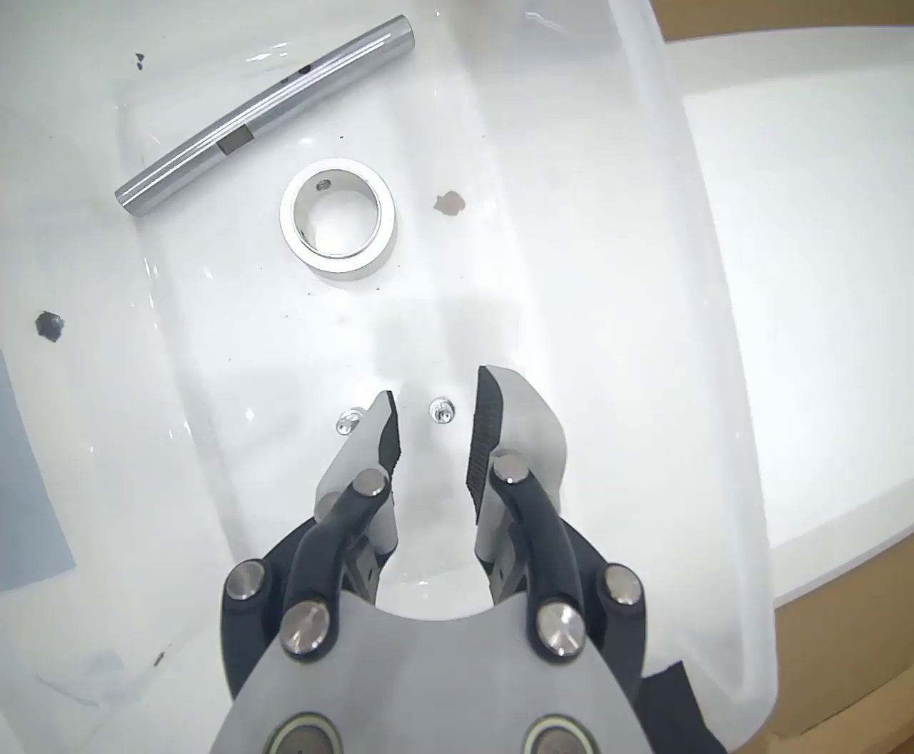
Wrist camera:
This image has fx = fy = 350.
What's the distance from my viewpoint to the metal rod? A rough figure will do. Answer in a sentence. In camera coordinates, the metal rod has a depth of 151 mm.
Judging by the image, how wide do you think the metal rod is? A rough figure will do. Answer in a sentence. A gripper closing on the metal rod needs an opening of about 15 mm.
